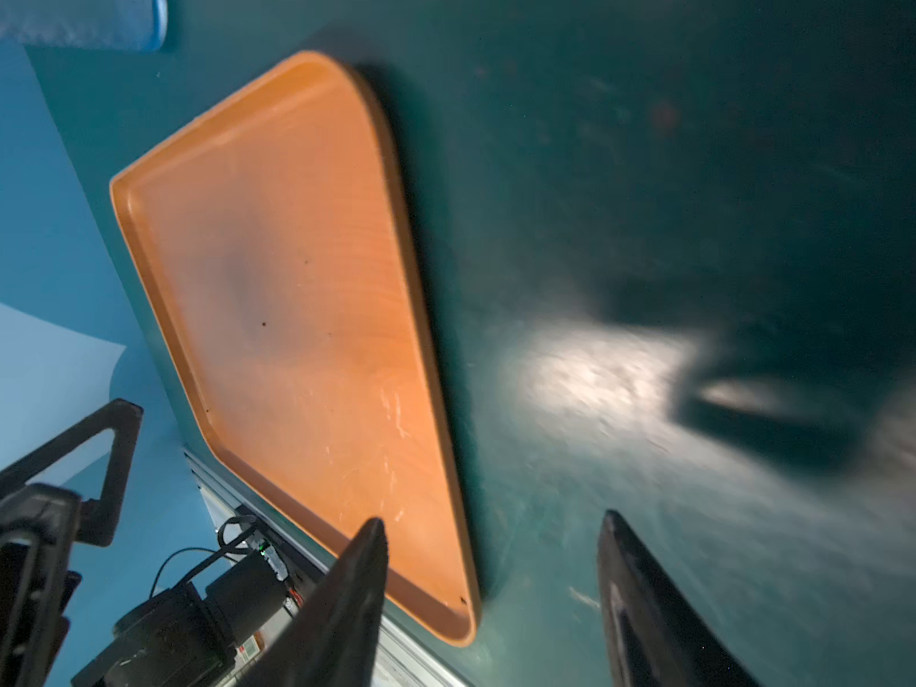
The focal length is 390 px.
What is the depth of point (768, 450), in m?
0.096
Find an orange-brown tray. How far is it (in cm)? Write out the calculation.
Pixel: (260, 213)
Edge pixels: (223, 101), (433, 632)
Size in the image = √((433 - 223)² + (632 - 101)²) = 571 px
True size ≈ 28.0 cm
Distance = focal length × true size / size in the image = 390 × 28.0 / 571 = 19.1 cm
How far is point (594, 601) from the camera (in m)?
0.151
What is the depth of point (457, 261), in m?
0.139
